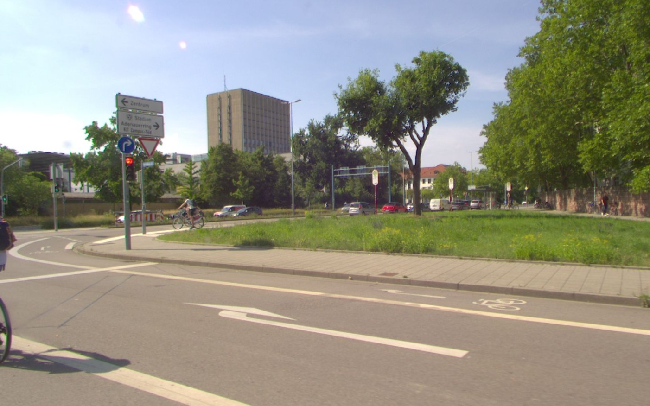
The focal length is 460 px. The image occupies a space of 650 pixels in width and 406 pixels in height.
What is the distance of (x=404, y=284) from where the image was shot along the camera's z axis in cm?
917

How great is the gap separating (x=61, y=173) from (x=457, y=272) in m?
31.1

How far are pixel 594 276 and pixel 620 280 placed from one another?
1.55ft

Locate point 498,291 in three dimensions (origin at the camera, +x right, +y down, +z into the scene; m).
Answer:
(3.17, 1.55, 8.13)

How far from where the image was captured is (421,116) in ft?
94.2

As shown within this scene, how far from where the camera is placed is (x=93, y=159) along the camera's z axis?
189 feet

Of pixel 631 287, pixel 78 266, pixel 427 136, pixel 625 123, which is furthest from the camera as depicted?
pixel 427 136

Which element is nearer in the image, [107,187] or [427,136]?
[427,136]

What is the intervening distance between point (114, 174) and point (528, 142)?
4660 centimetres

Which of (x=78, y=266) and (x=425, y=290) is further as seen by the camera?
(x=78, y=266)

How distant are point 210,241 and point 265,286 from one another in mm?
8432

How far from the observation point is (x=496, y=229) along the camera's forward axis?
18847 mm

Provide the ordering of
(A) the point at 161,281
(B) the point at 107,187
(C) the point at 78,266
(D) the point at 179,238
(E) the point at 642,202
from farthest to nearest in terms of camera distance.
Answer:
(B) the point at 107,187
(E) the point at 642,202
(D) the point at 179,238
(C) the point at 78,266
(A) the point at 161,281

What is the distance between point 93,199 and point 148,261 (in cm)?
5937

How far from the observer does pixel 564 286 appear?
26.3 feet

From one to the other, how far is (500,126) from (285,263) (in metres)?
44.2

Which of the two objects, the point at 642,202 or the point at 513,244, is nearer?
the point at 513,244

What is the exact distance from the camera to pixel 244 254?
13.9m

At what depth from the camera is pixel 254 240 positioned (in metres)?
15.9

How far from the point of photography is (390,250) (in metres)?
12.7

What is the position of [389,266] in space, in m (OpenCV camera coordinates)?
(1.54, 1.45, 10.81)

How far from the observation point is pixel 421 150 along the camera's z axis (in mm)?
29898

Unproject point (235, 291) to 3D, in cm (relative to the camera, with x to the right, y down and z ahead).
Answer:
(-165, 159, 854)
